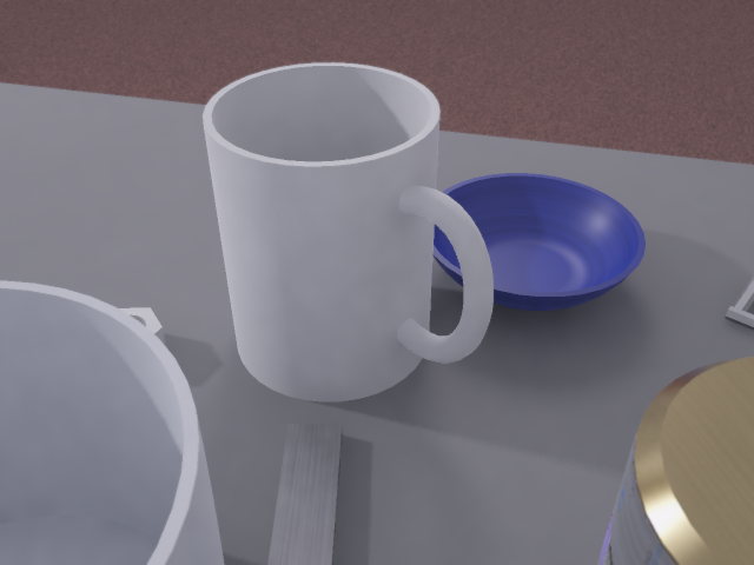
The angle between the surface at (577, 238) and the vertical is 51°.
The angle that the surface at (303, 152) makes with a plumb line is 0°.
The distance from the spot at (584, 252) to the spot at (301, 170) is 18 cm.
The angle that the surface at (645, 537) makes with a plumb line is 0°.
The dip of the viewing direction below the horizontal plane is 38°.
